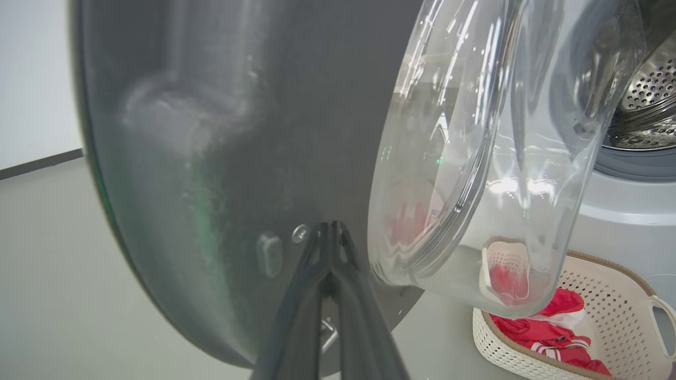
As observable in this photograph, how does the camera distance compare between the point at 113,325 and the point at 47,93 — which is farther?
the point at 47,93

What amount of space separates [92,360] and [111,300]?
0.154m

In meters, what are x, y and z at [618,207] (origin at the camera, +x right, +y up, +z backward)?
(0.475, -0.041, -0.415)

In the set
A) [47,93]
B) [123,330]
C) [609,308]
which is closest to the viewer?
[609,308]

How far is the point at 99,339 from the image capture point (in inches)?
22.17

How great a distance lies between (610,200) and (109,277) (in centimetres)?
114.1

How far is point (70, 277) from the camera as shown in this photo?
0.703m

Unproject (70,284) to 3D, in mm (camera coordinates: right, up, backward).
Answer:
(-732, -279, -686)

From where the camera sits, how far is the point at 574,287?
496 millimetres

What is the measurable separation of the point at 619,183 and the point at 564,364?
11.49 inches

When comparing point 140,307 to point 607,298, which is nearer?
point 607,298

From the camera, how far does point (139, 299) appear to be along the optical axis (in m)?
0.634

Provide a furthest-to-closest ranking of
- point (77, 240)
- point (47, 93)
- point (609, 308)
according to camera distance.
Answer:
1. point (47, 93)
2. point (77, 240)
3. point (609, 308)

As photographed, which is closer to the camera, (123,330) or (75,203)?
(123,330)

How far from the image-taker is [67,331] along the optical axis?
1.893 feet

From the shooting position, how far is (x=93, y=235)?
829 millimetres

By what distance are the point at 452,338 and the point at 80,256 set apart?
1.041 meters

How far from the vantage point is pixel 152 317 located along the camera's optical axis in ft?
1.953

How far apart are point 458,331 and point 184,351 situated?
559 millimetres

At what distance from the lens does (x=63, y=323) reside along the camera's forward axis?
1.943 feet

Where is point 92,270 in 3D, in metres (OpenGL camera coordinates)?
(-0.696, -0.250, -0.720)

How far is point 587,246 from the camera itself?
1.536 ft

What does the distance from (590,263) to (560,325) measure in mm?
143
